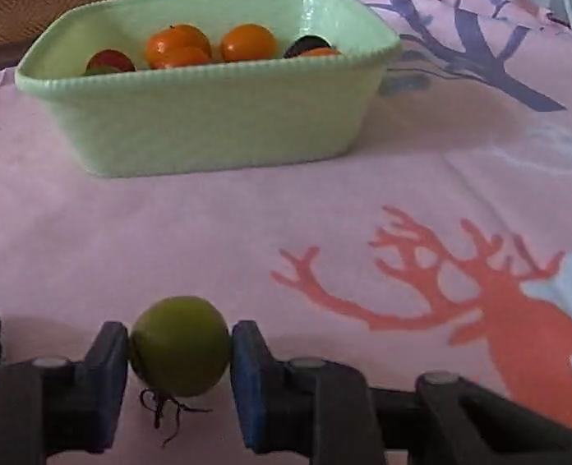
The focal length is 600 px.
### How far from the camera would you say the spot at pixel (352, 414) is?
The spot at pixel (352, 414) sits about 8.3 cm away.

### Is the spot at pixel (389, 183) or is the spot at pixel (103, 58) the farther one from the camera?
I think the spot at pixel (103, 58).

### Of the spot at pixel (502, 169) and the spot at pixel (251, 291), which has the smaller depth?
Pretty sure it's the spot at pixel (251, 291).

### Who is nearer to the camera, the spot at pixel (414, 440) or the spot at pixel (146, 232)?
Pretty sure it's the spot at pixel (414, 440).

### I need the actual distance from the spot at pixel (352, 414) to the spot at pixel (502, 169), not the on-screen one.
21.3 cm

